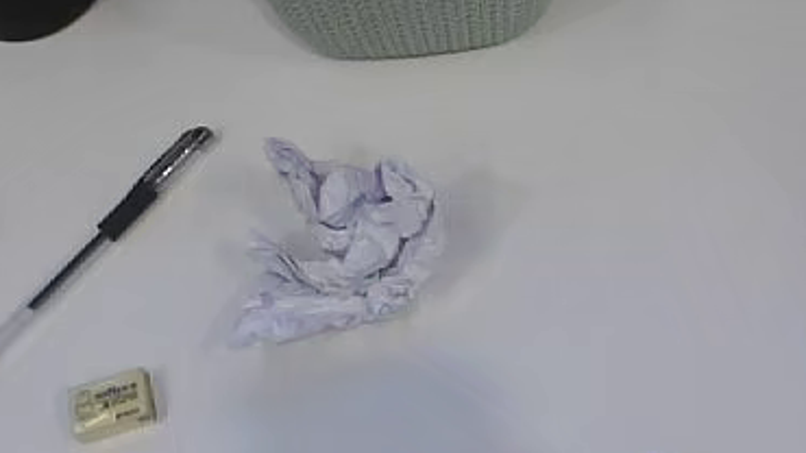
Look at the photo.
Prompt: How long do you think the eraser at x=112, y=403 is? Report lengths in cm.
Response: 3.4cm

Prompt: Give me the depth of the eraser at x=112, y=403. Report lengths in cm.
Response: 43.5cm

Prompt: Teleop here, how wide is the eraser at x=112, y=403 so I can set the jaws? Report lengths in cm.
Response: 2.4cm

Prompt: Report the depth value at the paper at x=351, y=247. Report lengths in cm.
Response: 43.2cm

